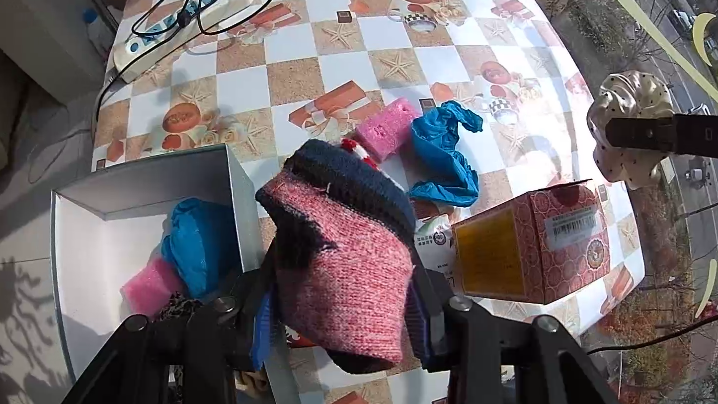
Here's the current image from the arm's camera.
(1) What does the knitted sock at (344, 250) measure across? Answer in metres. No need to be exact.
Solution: 0.04 m.
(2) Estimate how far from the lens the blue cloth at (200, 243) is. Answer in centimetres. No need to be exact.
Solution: 23 cm.
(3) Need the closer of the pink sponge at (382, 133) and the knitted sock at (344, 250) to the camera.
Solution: The knitted sock.
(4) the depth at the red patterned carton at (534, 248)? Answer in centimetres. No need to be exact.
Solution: 17 cm.
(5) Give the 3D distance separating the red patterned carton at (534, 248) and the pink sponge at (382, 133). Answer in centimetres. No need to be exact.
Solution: 20 cm.
